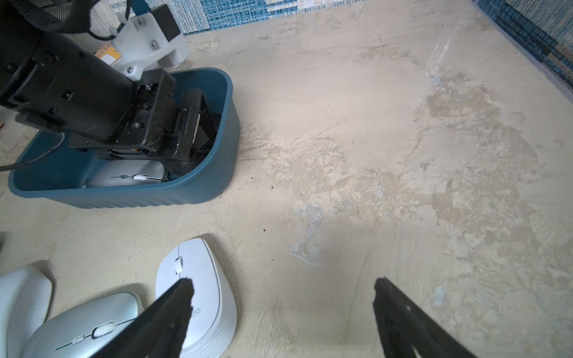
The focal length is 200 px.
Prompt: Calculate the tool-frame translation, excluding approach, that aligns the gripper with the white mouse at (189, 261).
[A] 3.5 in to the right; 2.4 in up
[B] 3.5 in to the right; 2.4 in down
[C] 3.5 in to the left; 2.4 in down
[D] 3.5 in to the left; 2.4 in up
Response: [C] 3.5 in to the left; 2.4 in down

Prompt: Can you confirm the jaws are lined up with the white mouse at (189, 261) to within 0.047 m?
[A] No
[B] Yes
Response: [A] No

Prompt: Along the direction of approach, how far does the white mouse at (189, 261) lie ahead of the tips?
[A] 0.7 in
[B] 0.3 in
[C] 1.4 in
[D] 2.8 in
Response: [D] 2.8 in

